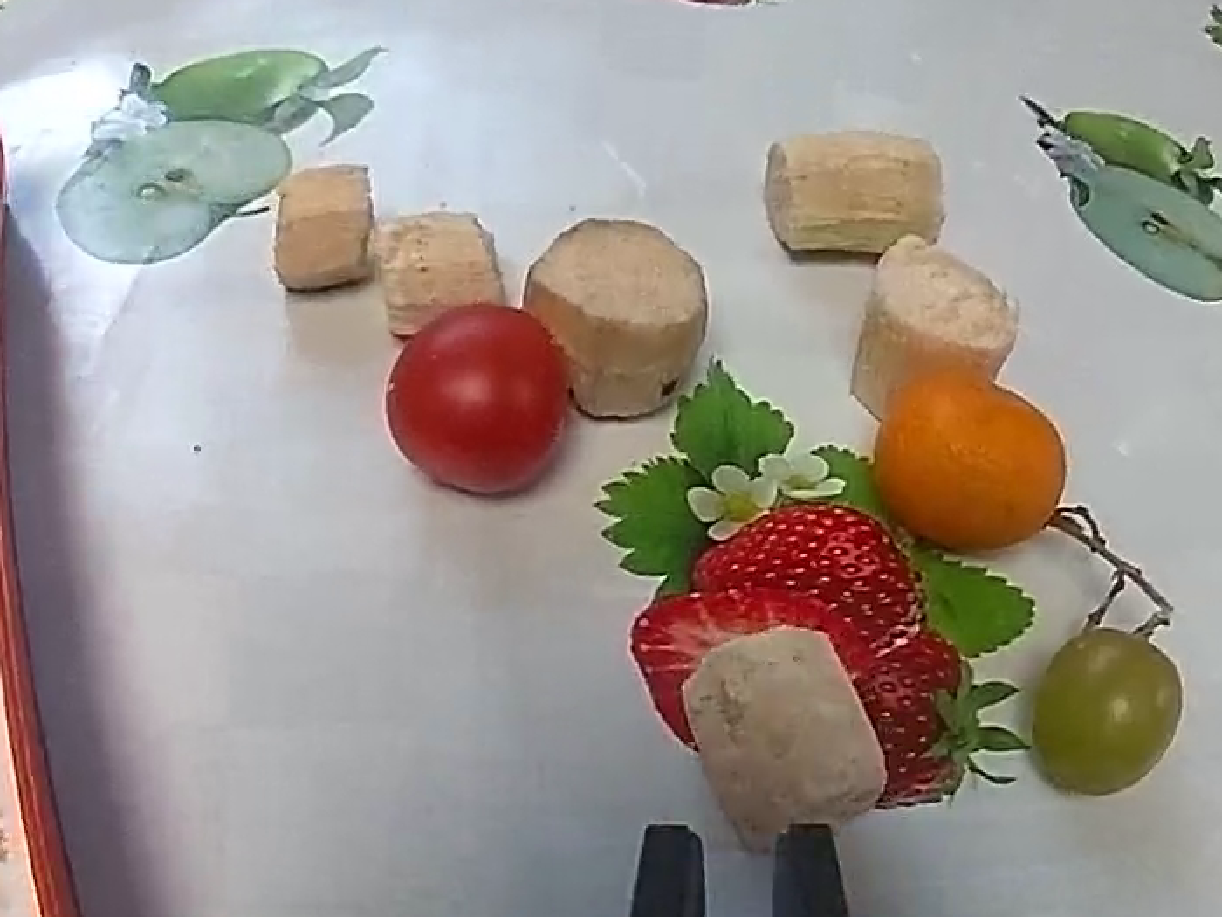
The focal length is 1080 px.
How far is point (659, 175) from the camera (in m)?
0.252
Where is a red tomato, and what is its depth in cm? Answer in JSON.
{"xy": [480, 393], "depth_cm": 17.6}
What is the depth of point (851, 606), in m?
0.194
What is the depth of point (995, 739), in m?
0.184
